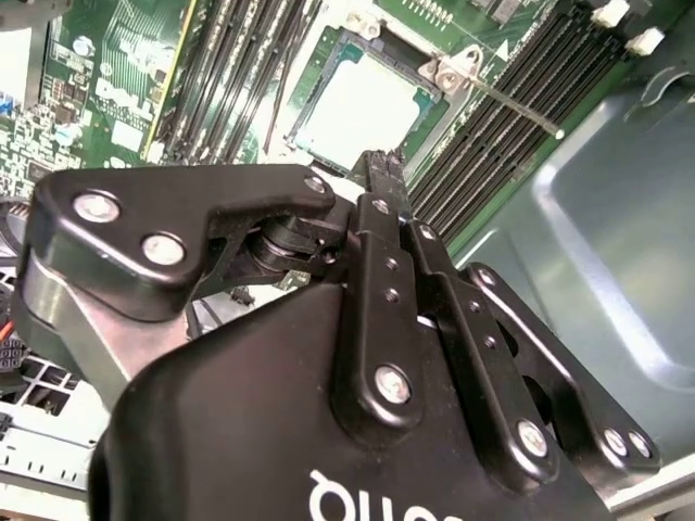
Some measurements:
- pixel x=352, y=109 distance from viewpoint: 19 centimetres
- distance camera to pixel x=379, y=309: 8 centimetres
- more distant of pixel x=38, y=232 / pixel x=439, y=341: pixel x=439, y=341
- estimated 3D distance, pixel x=624, y=462 to pixel x=38, y=232: 12 centimetres
- pixel x=606, y=445 depth value: 9 centimetres
- measured distance pixel x=379, y=309 to pixel x=439, y=341: 2 centimetres
